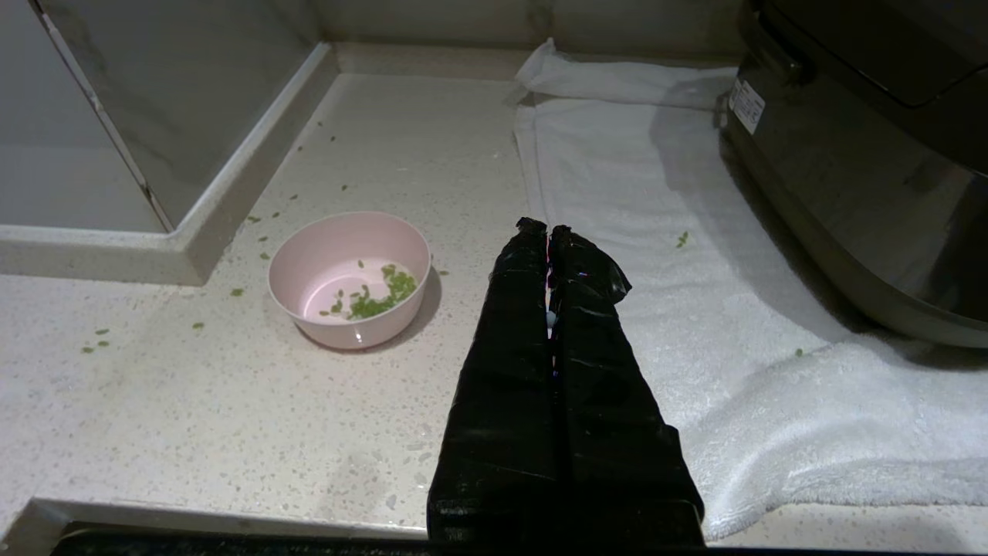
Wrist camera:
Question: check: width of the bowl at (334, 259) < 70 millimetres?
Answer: No.

